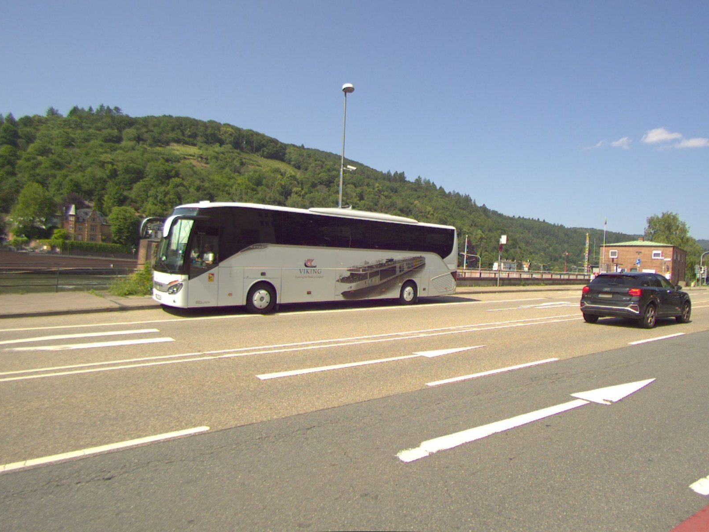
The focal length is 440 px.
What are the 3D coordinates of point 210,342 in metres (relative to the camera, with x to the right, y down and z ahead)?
(-2.69, 1.38, 8.27)

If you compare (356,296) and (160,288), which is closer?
(160,288)

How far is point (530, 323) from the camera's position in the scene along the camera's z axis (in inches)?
449

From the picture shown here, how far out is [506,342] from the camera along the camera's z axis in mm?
8654

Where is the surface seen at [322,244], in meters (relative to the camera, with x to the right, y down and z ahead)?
(-1.13, -0.74, 15.89)

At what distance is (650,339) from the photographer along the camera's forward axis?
919 centimetres

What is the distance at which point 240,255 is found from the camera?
13.9 m

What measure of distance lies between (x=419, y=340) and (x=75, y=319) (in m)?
8.77

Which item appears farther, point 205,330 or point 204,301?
point 204,301

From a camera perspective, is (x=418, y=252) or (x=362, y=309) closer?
(x=362, y=309)

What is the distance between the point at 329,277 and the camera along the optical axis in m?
16.2

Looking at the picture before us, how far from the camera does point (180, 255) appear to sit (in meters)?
12.9

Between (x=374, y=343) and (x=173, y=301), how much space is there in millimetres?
7225

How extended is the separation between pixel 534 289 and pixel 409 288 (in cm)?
1485

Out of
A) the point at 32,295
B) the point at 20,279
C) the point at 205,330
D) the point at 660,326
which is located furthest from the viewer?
the point at 20,279

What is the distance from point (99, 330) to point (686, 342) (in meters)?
12.4

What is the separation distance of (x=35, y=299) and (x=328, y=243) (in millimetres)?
9131

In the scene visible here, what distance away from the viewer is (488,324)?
11.2m

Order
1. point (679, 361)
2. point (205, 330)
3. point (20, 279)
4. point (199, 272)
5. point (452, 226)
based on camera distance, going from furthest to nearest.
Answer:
1. point (452, 226)
2. point (20, 279)
3. point (199, 272)
4. point (205, 330)
5. point (679, 361)

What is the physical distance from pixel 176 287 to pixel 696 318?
15928 millimetres

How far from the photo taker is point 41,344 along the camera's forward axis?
7.84m

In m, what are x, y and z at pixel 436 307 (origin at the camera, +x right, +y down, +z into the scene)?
(3.07, 1.48, 16.22)

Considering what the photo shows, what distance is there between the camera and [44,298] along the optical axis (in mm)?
13817
